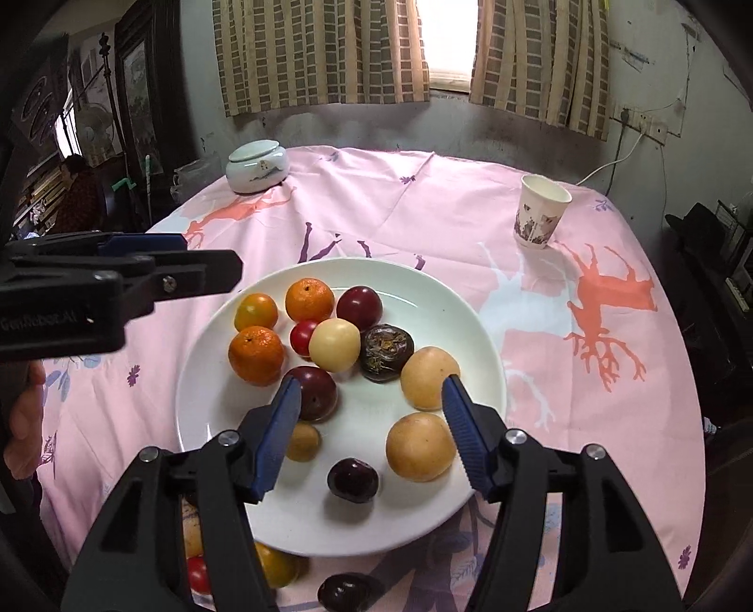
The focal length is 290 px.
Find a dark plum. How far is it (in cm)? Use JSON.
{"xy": [353, 480], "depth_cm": 15.1}
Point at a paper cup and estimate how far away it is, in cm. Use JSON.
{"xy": [541, 214], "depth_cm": 29.8}
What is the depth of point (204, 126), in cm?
116.1
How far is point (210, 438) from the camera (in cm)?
18.2
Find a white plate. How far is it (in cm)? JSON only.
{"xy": [377, 265], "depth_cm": 27.8}
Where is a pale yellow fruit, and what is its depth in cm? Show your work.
Position in the image: (334, 344)
Opposite edges: (324, 369), (347, 321)
Span in pixels = sqrt((347 - 324)^2 + (369 - 321)^2) = 53 px
Physical span: about 3.8 cm
Depth = focal length * physical span / span in pixels = 290 * 3.8 / 53 = 20.8 cm
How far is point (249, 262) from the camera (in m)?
0.337
